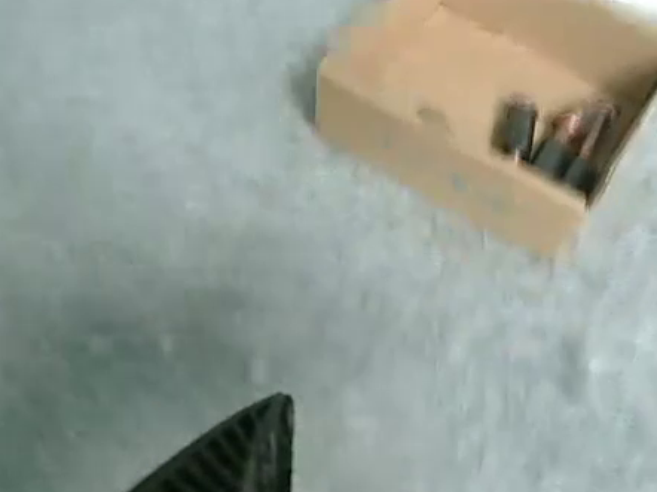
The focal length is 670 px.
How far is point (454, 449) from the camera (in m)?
0.295
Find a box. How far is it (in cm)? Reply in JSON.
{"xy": [440, 158], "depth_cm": 33.2}
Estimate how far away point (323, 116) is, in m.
0.362
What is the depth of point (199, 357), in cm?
30.7
